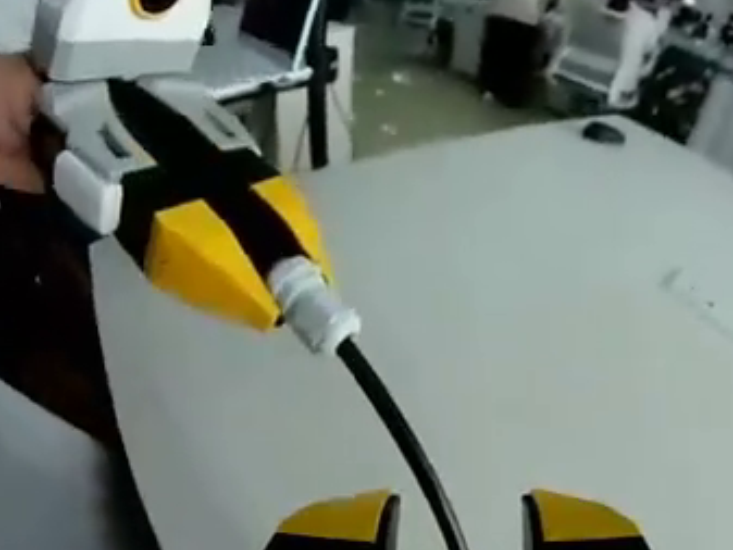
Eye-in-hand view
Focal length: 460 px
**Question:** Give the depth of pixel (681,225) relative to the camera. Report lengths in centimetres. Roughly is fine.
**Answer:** about 59 centimetres

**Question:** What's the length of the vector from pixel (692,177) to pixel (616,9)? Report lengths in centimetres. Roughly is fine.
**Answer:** about 207 centimetres

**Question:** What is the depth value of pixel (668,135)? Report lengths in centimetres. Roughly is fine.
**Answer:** about 210 centimetres

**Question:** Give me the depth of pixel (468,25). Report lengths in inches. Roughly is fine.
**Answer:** about 144 inches

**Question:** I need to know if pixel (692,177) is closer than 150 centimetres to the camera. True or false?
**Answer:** true

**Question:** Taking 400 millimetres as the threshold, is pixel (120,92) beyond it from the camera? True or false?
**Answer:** false

